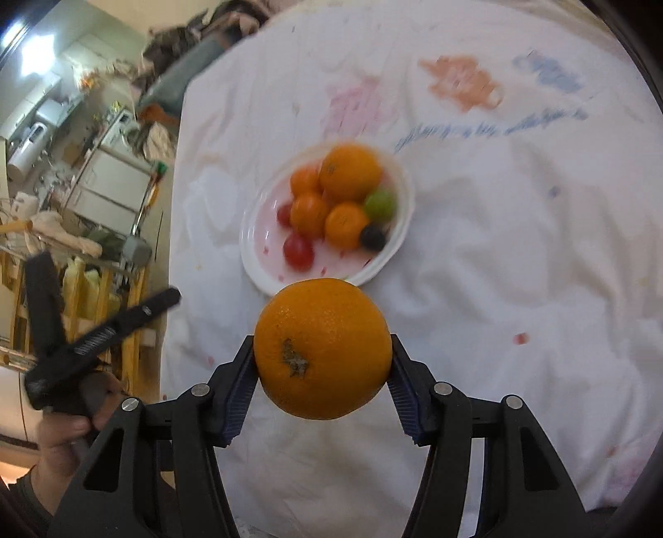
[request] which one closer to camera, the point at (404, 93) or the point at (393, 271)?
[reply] It looks like the point at (393, 271) is nearer.
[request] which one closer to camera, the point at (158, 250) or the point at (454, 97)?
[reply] It looks like the point at (454, 97) is nearer.
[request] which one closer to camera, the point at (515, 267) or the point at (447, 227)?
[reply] It looks like the point at (515, 267) is nearer.
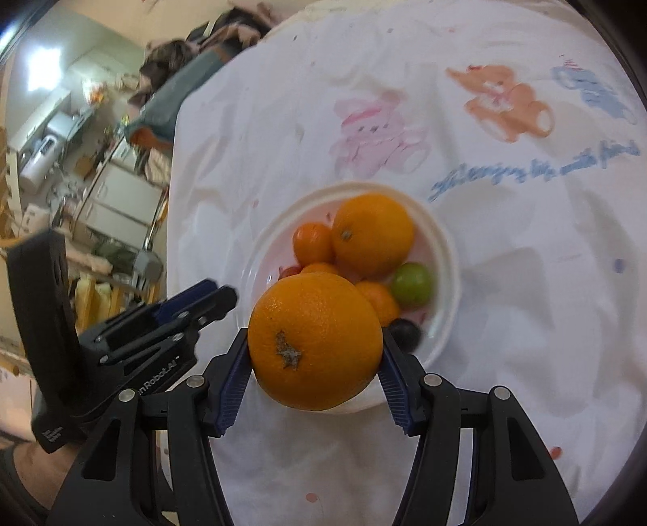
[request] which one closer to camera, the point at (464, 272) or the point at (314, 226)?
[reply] It looks like the point at (464, 272) is nearer.
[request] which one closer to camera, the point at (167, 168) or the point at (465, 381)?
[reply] It looks like the point at (465, 381) is nearer.
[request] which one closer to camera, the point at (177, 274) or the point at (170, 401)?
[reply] It looks like the point at (170, 401) is nearer.
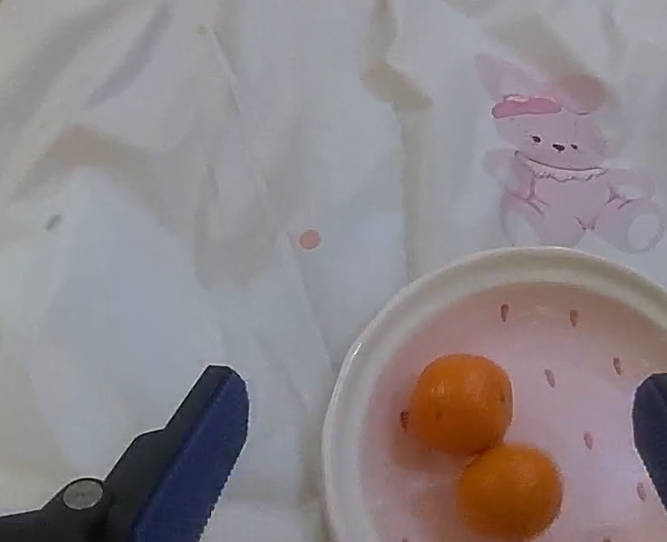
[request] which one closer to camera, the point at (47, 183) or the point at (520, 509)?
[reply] It looks like the point at (520, 509) is nearer.
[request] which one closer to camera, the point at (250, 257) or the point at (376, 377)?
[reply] It looks like the point at (376, 377) is nearer.
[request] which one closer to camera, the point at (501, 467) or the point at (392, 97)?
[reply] It looks like the point at (501, 467) is nearer.
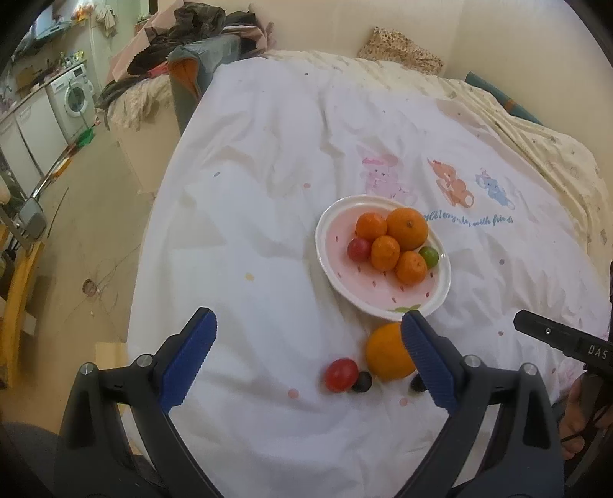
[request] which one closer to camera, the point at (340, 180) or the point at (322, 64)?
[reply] It looks like the point at (340, 180) is nearer.
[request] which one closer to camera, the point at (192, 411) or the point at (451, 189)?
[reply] It looks like the point at (192, 411) is nearer.
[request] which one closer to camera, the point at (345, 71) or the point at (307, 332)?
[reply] It looks like the point at (307, 332) is nearer.
